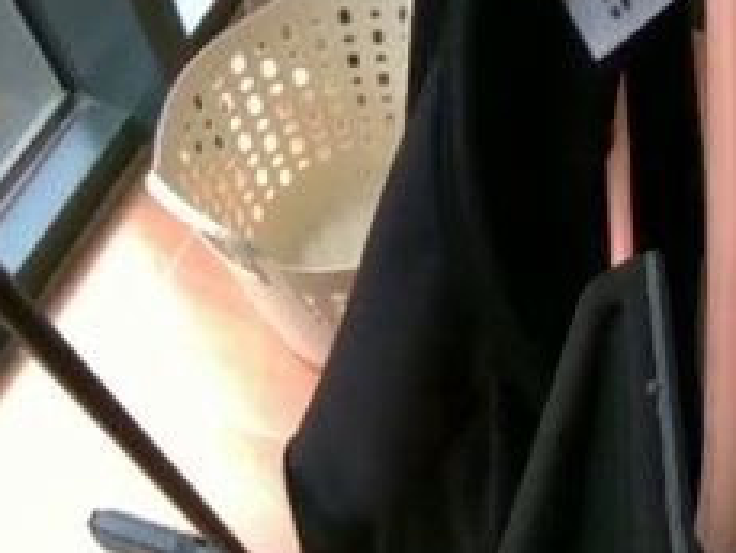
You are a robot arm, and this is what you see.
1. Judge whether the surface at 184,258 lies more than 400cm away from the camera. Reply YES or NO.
NO
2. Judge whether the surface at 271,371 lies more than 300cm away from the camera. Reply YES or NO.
NO
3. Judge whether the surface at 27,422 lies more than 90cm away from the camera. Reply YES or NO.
YES
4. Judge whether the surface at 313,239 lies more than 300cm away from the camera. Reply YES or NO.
NO
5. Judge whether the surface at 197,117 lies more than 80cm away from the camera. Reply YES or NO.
YES
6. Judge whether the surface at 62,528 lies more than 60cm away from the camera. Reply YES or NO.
YES
